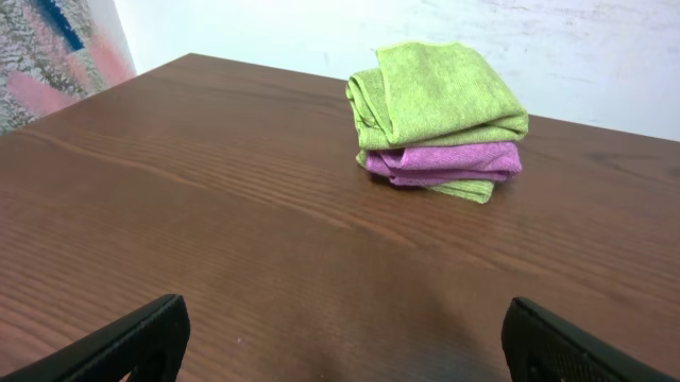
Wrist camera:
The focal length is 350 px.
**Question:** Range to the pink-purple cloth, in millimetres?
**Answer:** 324 mm

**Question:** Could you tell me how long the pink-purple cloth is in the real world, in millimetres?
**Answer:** 147 mm

